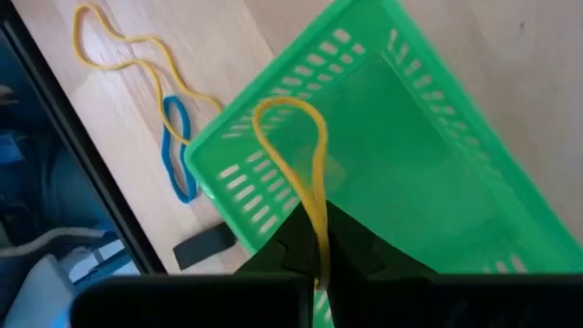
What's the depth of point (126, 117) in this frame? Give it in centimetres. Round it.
Approximately 23 centimetres

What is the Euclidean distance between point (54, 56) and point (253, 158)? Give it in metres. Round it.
Approximately 0.21 metres

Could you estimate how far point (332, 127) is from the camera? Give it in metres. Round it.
Approximately 0.16 metres

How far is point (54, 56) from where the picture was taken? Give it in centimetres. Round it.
Approximately 24 centimetres

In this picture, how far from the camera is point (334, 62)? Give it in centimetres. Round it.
Approximately 14 centimetres

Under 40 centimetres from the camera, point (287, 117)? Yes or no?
Yes

